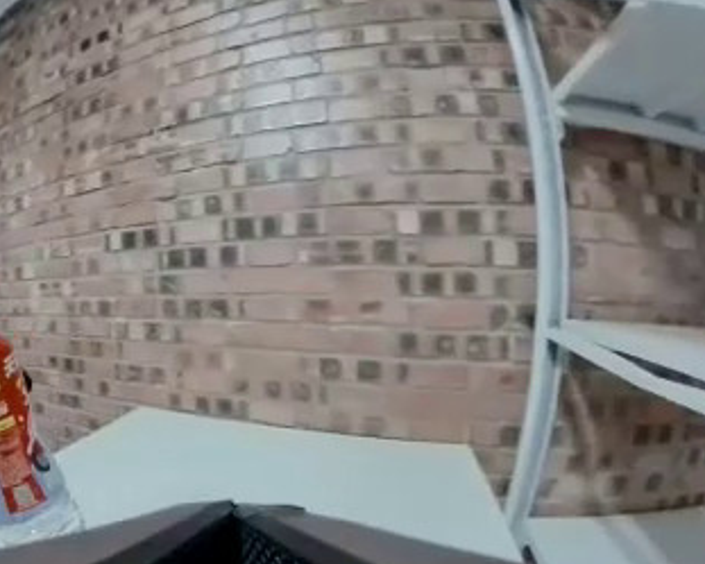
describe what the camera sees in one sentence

A brick wall behind a white tabletop, with a red-labelled clear bottle at the left edge, white shelving on the right and dark gripper parts at the bottom.

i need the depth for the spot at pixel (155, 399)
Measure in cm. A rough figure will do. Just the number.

76

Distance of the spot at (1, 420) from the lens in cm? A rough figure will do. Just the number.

12

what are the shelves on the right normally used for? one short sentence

They're used for storing or displaying things.

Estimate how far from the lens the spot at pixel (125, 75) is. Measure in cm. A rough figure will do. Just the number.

77

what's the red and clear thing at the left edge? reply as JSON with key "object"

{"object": "bottle"}

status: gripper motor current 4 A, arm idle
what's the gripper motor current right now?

4 A

